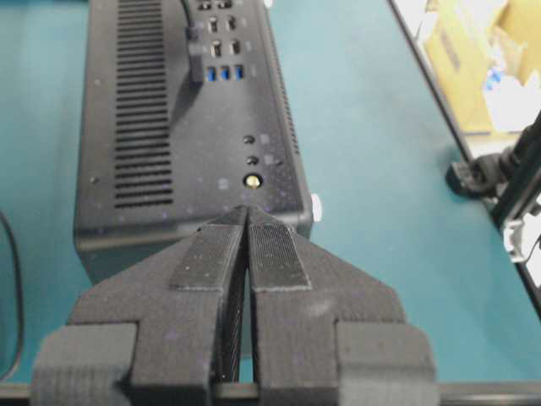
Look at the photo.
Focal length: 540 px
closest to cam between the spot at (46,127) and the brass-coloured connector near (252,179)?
When the spot at (46,127) and the brass-coloured connector near (252,179) are compared by distance to the camera, the closer is the brass-coloured connector near (252,179).

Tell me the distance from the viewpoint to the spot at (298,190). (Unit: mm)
In camera coordinates, the spot at (298,190) has a depth of 277 millimetres.

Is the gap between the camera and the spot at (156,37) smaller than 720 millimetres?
Yes.

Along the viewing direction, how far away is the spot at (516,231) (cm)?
From the viewpoint of this photo, the spot at (516,231) is 48.8 centimetres away.

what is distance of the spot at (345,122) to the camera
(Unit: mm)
The spot at (345,122) is at a depth of 567 millimetres.

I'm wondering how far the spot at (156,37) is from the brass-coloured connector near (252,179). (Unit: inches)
The brass-coloured connector near (252,179) and the spot at (156,37) are 4.9 inches apart.

